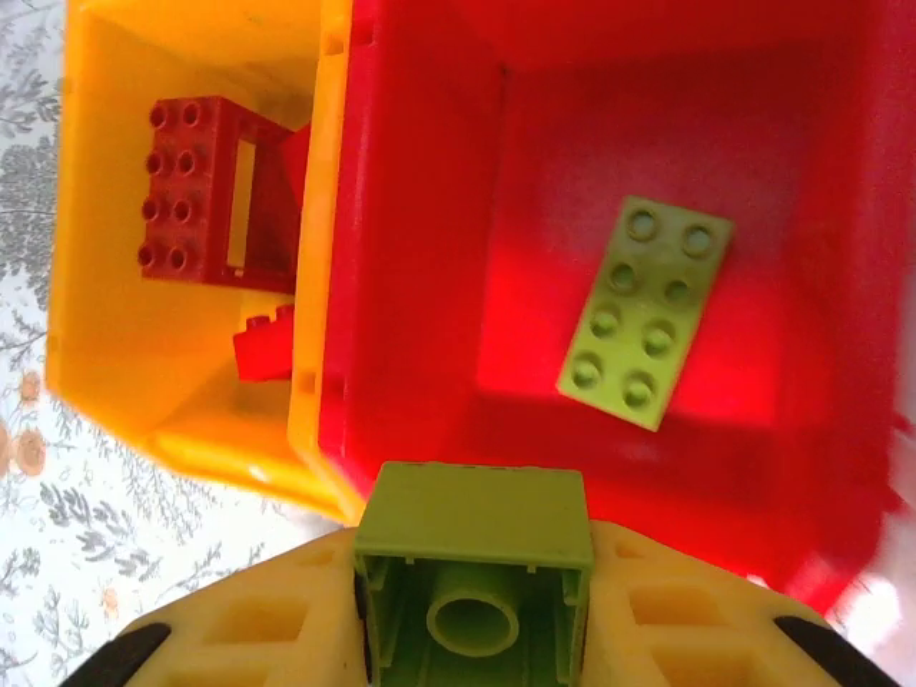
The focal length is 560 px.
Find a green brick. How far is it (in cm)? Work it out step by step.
Pixel: (474, 573)
Edge pixels: (355, 574), (590, 574)
Size in pixels = 590 - 355 = 235 px
Real size ≈ 3.1 cm
Depth = focal length * real size / size in pixels = 560 * 3.1 / 235 = 7.4 cm
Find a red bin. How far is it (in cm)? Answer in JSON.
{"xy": [407, 285], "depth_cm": 15.9}
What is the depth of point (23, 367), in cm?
33.5
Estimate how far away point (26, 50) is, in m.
0.33
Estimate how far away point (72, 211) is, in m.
0.19
